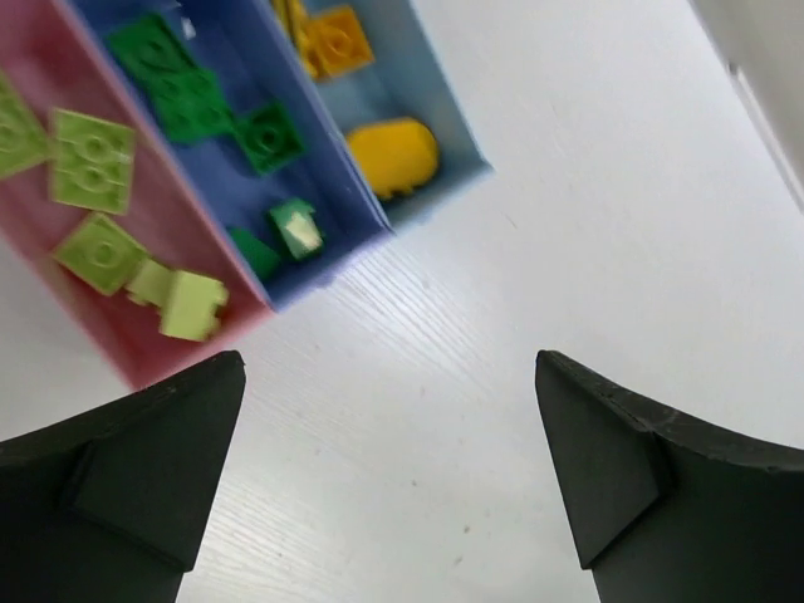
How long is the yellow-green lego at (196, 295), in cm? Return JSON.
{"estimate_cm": 3.2}
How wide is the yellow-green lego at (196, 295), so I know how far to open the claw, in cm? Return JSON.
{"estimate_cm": 2.3}
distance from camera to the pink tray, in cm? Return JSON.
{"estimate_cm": 24.9}
